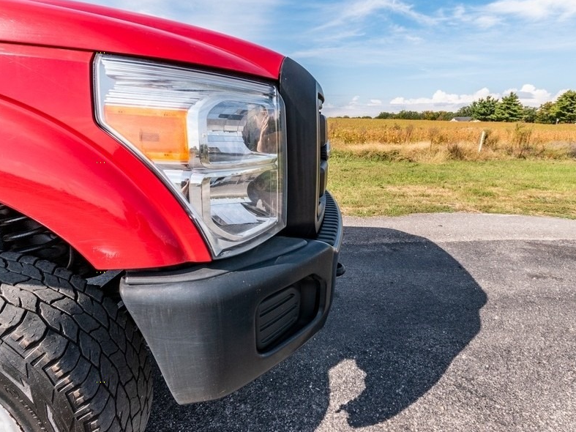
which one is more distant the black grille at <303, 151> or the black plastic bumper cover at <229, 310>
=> the black grille
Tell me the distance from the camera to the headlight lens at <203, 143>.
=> 93.8 cm
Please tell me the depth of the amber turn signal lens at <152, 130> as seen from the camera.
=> 90.8 cm
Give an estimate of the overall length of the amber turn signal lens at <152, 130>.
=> 20.6 cm
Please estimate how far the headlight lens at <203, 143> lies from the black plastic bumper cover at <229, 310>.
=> 38.2 cm
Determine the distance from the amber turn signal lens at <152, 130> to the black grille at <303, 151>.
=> 40.6 cm
